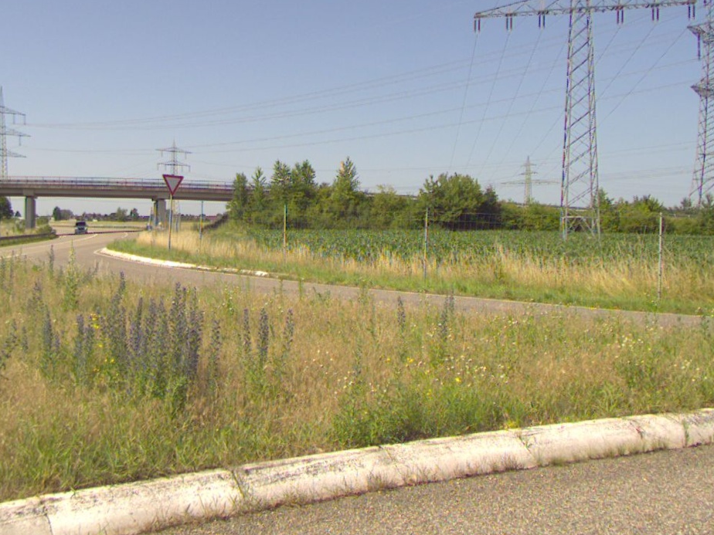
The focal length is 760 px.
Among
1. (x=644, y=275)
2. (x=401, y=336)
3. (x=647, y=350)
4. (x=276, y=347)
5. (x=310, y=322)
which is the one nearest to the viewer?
(x=276, y=347)

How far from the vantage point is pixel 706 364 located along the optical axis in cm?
716

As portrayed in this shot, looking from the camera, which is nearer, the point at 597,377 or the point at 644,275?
the point at 597,377

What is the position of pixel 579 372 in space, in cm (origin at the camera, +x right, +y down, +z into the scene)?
(165, 76, 633)

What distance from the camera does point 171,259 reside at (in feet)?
78.9

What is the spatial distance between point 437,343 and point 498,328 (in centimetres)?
61

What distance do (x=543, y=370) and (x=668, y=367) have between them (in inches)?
49.2

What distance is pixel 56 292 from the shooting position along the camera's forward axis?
10.4 metres

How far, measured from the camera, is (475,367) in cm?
648

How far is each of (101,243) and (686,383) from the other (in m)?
29.7

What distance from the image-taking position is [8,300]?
905 cm

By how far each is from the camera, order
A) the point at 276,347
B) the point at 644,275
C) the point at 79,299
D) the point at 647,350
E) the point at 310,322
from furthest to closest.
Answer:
1. the point at 644,275
2. the point at 79,299
3. the point at 310,322
4. the point at 647,350
5. the point at 276,347

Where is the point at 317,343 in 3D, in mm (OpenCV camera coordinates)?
(-400, 707, 7426)

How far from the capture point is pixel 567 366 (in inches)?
256

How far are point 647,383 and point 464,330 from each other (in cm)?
252

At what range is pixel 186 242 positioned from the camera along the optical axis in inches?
1075

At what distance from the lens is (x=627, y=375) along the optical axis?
21.1 ft

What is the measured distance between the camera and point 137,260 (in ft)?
80.5

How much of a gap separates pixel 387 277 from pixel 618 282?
499 centimetres

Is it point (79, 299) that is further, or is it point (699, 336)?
point (79, 299)

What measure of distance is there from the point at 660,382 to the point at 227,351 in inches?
139

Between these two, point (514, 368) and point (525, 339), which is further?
point (525, 339)

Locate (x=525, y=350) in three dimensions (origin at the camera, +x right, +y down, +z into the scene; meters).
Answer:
(1.42, 0.69, 7.09)
